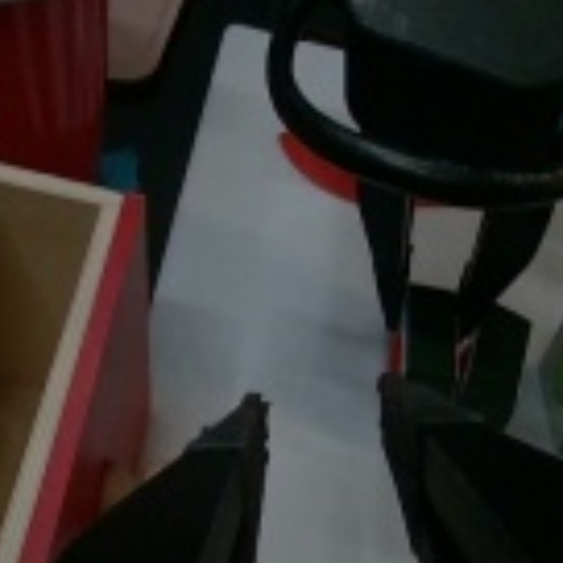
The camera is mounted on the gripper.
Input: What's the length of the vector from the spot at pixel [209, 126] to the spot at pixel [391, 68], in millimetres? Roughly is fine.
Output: 216 millimeters.
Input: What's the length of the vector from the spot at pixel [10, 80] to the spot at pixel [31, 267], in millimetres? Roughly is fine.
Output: 61 millimeters.
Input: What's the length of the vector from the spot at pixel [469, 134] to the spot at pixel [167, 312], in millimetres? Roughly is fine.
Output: 171 millimeters.
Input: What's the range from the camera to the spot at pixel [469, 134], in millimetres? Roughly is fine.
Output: 154 millimeters.
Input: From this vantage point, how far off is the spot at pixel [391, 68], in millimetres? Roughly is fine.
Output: 151 millimeters.
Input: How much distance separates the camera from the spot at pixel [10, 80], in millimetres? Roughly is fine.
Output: 239 millimeters.
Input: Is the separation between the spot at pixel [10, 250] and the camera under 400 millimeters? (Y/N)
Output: Y.
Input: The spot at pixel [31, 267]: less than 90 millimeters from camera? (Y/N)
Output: N.
